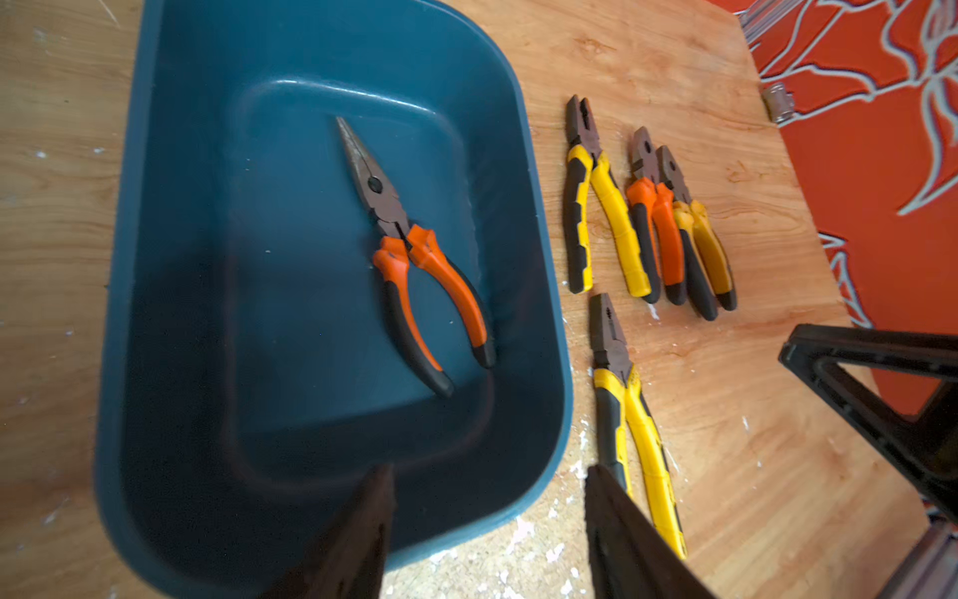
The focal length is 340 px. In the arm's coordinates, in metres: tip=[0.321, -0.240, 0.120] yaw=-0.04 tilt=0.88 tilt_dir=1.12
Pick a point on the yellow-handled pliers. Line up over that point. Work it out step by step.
Yellow-handled pliers: pixel (620, 400)
Going straight down, the gripper lands at: (402, 448)
Gap right in the picture ≈ 0.150 m
Gap up in the picture ≈ 0.024 m
Picture right, in the arm's axes = (cos(yaw), sin(yaw)) = (cos(-0.04), sin(-0.04)) = (0.999, -0.040)
Picture up, in the arm's axes = (-sin(yaw), cos(yaw)) = (0.040, 0.999)
Move = gap right · picture right + gap up · picture up = 0.150 · (0.999, -0.040) + 0.024 · (0.040, 0.999) = (0.151, 0.018) m
Target = tip + move = (0.321, -0.240) + (0.151, 0.018) = (0.472, -0.222) m
Distance to move = √(0.151² + 0.018²) = 0.152 m
Lined up already (within 0.02 m)? 0.152 ≥ 0.02, so no
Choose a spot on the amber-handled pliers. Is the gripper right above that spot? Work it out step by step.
Amber-handled pliers: pixel (407, 242)
Going straight down, the gripper lands at: (402, 448)
Gap right in the picture ≈ -0.008 m
Gap up in the picture ≈ 0.107 m
Picture right, in the arm's axes = (cos(yaw), sin(yaw)) = (cos(-0.04), sin(-0.04)) = (0.999, -0.040)
Picture up, in the arm's axes = (-sin(yaw), cos(yaw)) = (0.040, 0.999)
Move = gap right · picture right + gap up · picture up = -0.008 · (0.999, -0.040) + 0.107 · (0.040, 0.999) = (-0.004, 0.107) m
Target = tip + move = (0.321, -0.240) + (-0.004, 0.107) = (0.317, -0.133) m
Distance to move = √((-0.004)² + 0.107²) = 0.107 m
Lined up (within 0.02 m)? 0.107 ≥ 0.02, so no
